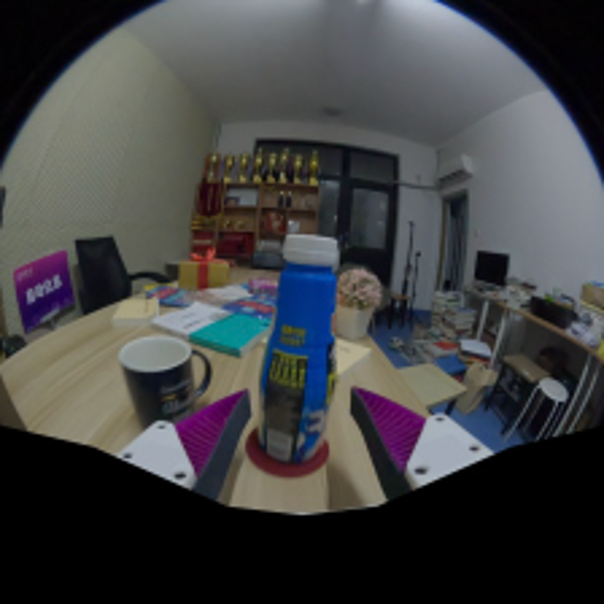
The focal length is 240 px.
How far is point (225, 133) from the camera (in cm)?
322.1
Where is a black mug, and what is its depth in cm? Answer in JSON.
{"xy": [163, 376], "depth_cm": 16.3}
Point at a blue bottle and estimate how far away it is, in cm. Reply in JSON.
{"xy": [300, 346], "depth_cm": 12.5}
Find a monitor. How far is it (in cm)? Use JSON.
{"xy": [492, 270], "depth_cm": 197.8}
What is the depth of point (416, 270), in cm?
347.3
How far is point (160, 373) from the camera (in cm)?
16.1
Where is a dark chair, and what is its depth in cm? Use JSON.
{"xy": [103, 273], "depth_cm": 110.9}
